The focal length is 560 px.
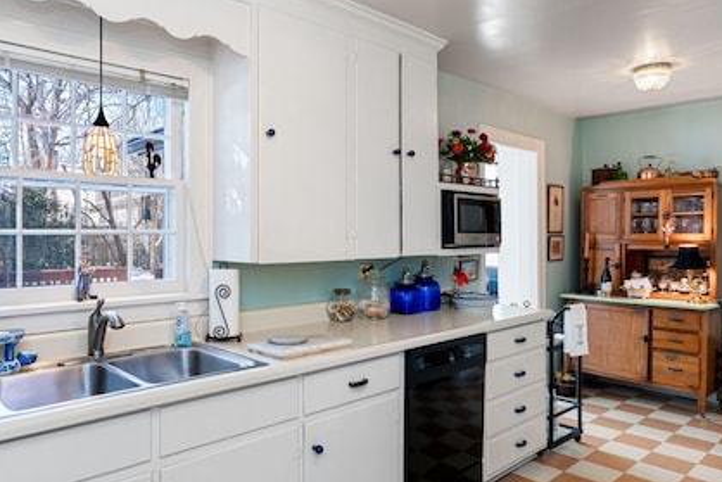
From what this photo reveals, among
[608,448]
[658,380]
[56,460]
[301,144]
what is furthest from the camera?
[658,380]

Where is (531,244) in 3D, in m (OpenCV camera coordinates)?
(1.38, 0.04, 4.77)

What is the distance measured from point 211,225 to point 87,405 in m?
1.16

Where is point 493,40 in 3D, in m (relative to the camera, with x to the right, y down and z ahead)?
(0.72, -1.11, 3.26)

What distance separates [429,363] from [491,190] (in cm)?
156

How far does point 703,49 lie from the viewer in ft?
11.5

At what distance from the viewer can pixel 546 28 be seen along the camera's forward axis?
122 inches

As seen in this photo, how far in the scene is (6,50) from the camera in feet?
6.19

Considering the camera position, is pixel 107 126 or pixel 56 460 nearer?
pixel 56 460

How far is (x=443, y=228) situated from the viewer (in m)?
3.26

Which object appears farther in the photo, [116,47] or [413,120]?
[413,120]

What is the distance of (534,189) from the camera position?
15.6 feet

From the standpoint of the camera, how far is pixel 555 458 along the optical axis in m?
3.46

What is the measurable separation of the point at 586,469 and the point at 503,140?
2318mm

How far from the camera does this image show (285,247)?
94.7 inches

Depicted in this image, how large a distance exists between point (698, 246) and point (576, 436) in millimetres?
1880

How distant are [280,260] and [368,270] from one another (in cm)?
91

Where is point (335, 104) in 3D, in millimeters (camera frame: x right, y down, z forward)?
(-126, -633, 2635)

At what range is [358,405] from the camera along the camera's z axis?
216 cm

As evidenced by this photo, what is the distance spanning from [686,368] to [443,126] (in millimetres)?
2580

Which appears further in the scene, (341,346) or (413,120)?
(413,120)

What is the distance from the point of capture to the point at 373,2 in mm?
2700

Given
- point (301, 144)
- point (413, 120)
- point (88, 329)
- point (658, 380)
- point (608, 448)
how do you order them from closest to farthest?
1. point (88, 329)
2. point (301, 144)
3. point (413, 120)
4. point (608, 448)
5. point (658, 380)
